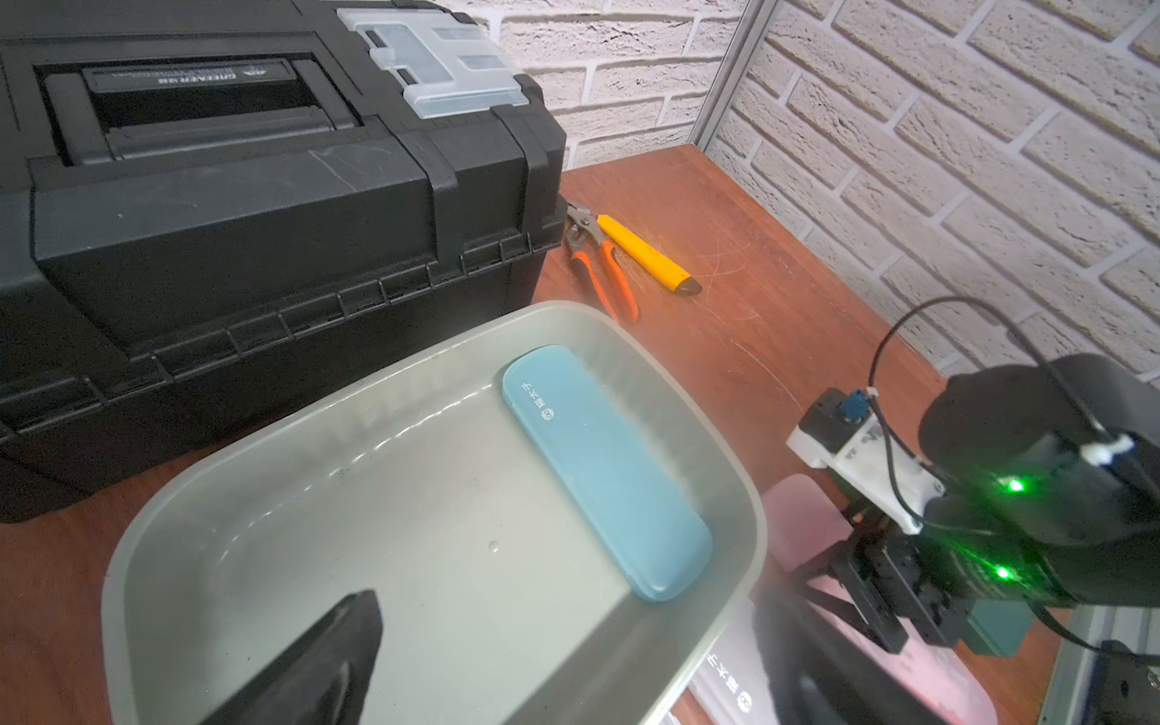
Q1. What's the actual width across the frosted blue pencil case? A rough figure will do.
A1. I'd estimate 8 centimeters.

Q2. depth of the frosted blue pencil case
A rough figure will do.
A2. I'd say 32 centimeters.

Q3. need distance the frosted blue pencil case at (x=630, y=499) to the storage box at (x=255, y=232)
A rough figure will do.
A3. 29 centimeters

